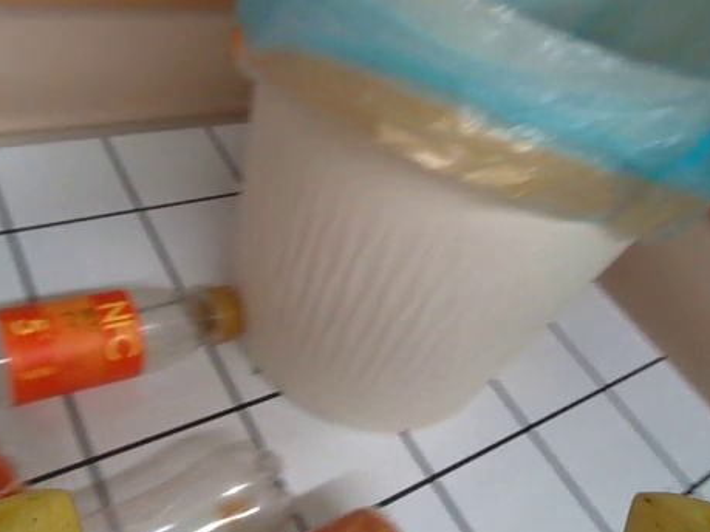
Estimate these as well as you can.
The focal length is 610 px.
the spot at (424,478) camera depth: 41.5 centimetres
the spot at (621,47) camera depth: 39.6 centimetres
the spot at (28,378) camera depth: 33.2 centimetres
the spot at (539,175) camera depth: 23.5 centimetres
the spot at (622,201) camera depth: 25.2 centimetres
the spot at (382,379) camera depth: 36.9 centimetres
